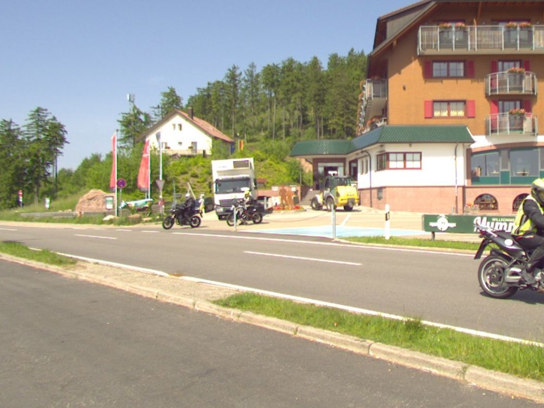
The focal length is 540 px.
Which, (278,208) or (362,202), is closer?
(278,208)

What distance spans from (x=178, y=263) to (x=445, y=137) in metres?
28.2

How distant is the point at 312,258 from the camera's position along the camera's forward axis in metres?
12.8

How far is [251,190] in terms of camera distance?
3474 cm

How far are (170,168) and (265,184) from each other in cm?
1307

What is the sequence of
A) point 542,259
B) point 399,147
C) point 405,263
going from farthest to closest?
point 399,147
point 405,263
point 542,259

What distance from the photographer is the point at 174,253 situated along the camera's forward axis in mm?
14790

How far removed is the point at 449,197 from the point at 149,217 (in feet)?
69.0

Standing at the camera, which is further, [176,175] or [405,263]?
[176,175]

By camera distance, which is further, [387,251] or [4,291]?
[387,251]

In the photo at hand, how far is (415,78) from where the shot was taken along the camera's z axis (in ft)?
125

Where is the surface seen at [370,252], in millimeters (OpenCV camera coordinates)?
(2618, 1270, 14087)

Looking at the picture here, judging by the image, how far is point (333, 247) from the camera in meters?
16.0

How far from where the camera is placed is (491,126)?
37.2 meters

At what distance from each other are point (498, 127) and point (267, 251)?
90.4 ft

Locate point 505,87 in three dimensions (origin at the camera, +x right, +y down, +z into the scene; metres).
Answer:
(16.49, -8.01, 35.95)

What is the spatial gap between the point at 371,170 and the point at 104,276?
3256 cm

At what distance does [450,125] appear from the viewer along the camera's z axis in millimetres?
37776

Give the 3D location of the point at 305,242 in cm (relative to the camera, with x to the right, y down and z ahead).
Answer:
(117, 127, 1829)

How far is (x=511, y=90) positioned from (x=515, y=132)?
2948 mm

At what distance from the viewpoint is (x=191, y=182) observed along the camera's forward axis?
70919 millimetres

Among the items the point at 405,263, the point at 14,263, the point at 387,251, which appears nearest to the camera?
the point at 405,263

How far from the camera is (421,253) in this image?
44.8 feet
